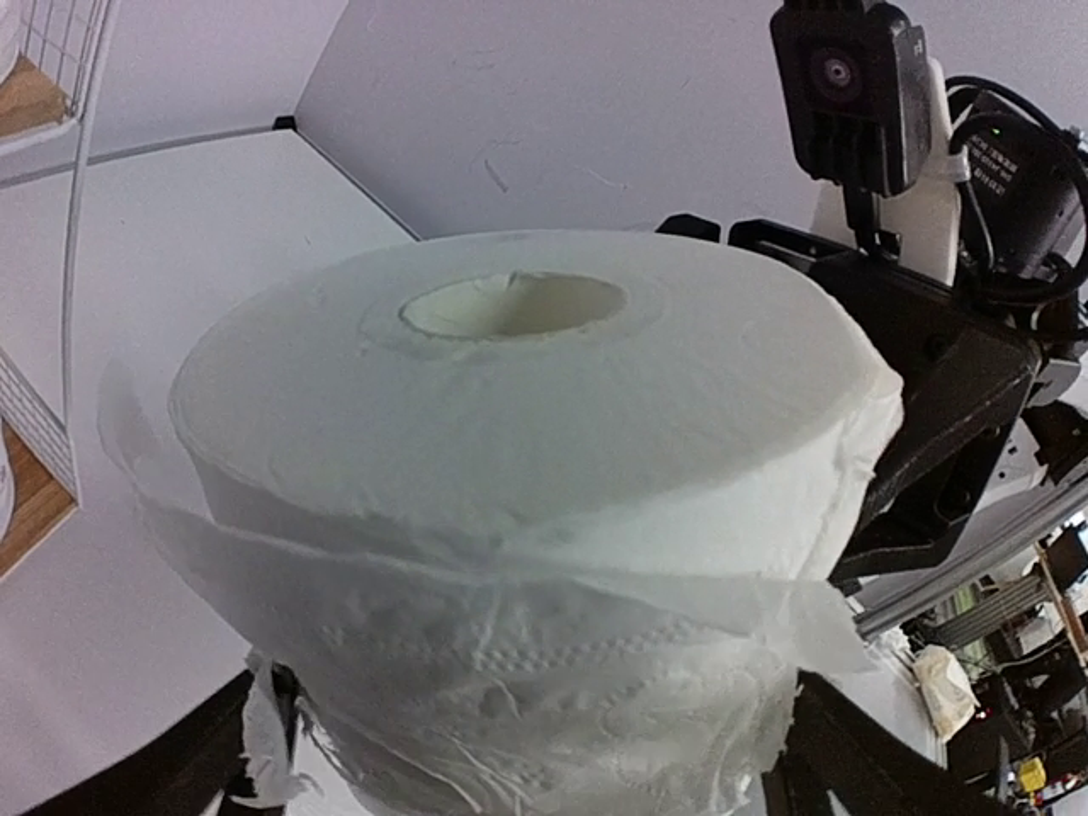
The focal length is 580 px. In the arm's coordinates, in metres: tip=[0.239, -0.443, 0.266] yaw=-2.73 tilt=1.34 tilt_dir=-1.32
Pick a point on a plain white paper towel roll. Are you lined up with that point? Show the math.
Plain white paper towel roll: at (565, 565)
Spot straight below the gripper: (252, 795)
Gap right in the picture: about -0.024 m, ignoring height (the point only appears right of the landing spot because of the viewpoint)
Gap up in the picture: about -0.002 m
Picture right, in the arm's axes = (cos(yaw), sin(yaw)) = (cos(-2.73), sin(-2.73)) = (-0.916, -0.400)
Picture up, in the arm's axes = (-sin(yaw), cos(yaw)) = (0.400, -0.916)
Move = gap right * picture right + gap up * picture up = -0.024 * (-0.916, -0.400) + (-0.002) * (0.400, -0.916) = (0.021, 0.011) m
New position = tip + move = (0.239, -0.443) + (0.021, 0.011) = (0.260, -0.432) m
Length of the move = sqrt(0.021^2 + 0.011^2) = 0.024 m
Lined up (within 0.02 m)? 0.024 >= 0.02, so no
